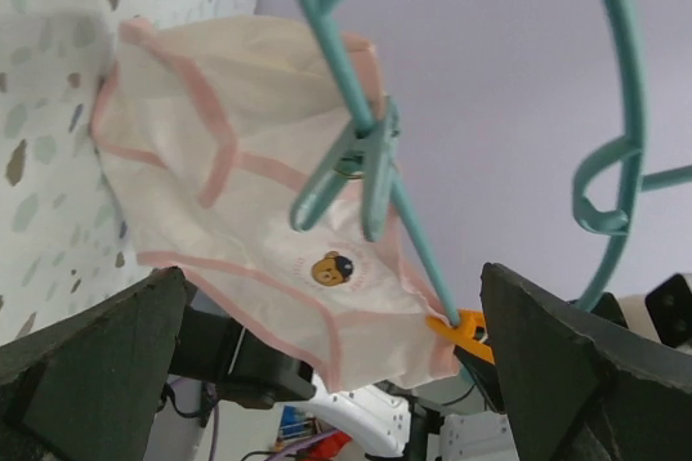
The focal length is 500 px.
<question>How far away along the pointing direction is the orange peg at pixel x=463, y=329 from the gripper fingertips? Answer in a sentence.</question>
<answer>Only counting the approach direction, the orange peg at pixel x=463, y=329 is forward of the fingertip plane by 5.4 cm.</answer>
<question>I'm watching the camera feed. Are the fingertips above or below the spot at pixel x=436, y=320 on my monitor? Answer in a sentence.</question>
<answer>The fingertips appear above the spot at pixel x=436, y=320 in the shot.</answer>
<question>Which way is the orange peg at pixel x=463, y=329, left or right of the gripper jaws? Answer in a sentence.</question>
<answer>The orange peg at pixel x=463, y=329 is positioned to the gripper's right.</answer>
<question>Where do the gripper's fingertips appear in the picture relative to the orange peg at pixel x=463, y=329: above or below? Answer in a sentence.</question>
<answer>In the picture, the gripper's fingertips are above the orange peg at pixel x=463, y=329.</answer>
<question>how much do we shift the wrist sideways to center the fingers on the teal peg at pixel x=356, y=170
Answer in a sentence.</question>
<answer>The arm's lateral step to align the jaws with the teal peg at pixel x=356, y=170 is 0.7 cm to the right.</answer>
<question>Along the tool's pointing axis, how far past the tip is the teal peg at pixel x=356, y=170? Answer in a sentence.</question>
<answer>The approach depth from the fingertips to the teal peg at pixel x=356, y=170 is about 3.6 cm.</answer>
